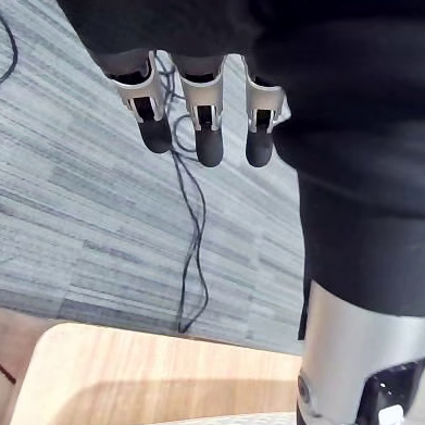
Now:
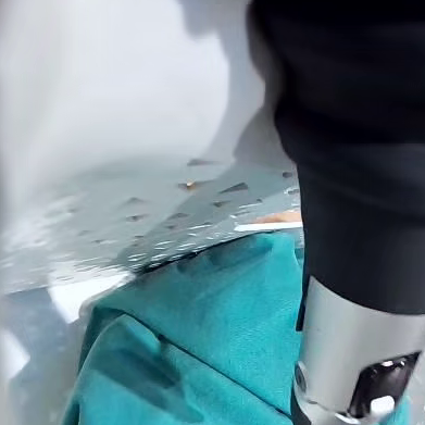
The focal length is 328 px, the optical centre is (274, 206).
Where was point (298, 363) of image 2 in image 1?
on the gripper
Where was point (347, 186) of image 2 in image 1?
on the gripper
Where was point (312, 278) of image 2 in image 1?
on the gripper
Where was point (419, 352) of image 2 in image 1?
on the gripper
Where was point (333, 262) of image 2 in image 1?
on the gripper
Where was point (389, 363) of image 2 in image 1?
on the gripper
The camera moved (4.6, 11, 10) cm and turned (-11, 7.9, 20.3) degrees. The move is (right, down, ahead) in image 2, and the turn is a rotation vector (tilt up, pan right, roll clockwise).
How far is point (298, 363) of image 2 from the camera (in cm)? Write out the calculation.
Match in image 1: it moves with the camera, so can't triangulate
Estimated depth ≈ 10.1 cm
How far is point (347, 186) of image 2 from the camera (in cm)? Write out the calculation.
Match in image 1: it moves with the camera, so can't triangulate
Estimated depth ≈ 6.7 cm
